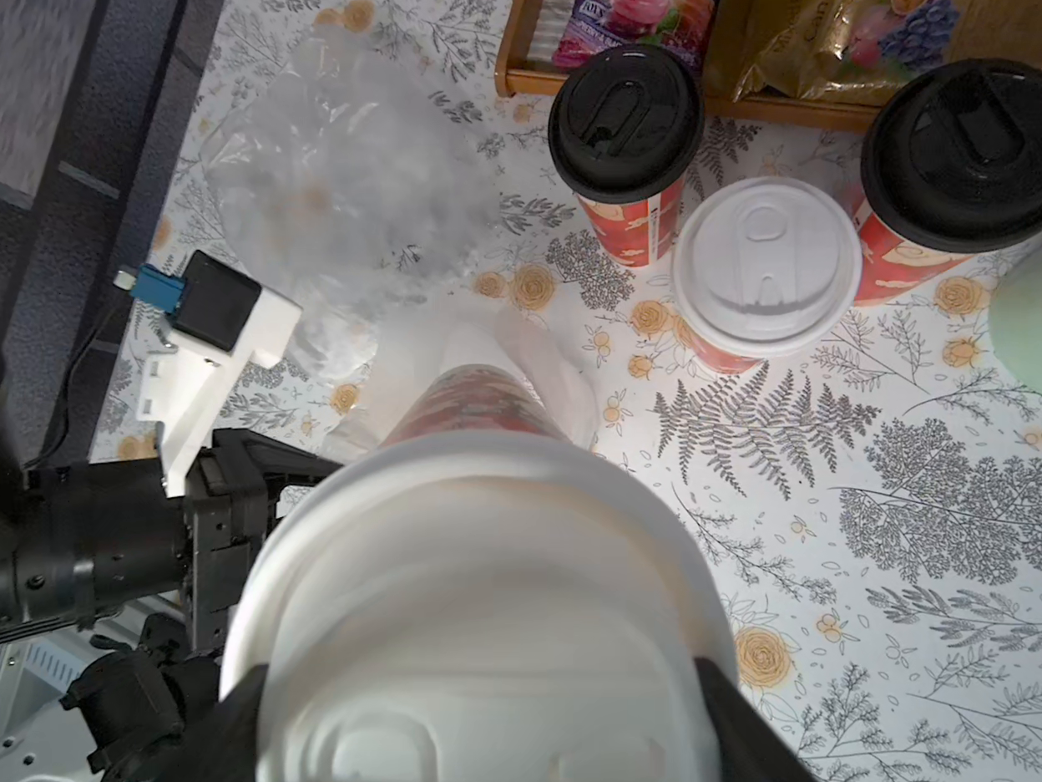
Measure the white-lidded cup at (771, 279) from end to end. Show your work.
Actual span ≈ 8.8 cm
Edge pixels: (729, 184), (802, 349)
Span in pixels = √((802 - 729)² + (349 - 184)²) = 180 px
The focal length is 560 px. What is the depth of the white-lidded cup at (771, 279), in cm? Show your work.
Depth = focal length · actual span / span in pixels = 560 · 8.8 / 180 = 27.4 cm
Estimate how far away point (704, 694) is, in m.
0.085
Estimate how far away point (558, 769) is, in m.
0.073
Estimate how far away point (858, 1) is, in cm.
40.0
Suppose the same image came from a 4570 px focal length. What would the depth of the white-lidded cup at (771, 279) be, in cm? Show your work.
Depth = focal length · actual span / span in pixels = 4570 · 8.8 / 180 = 223.4 cm
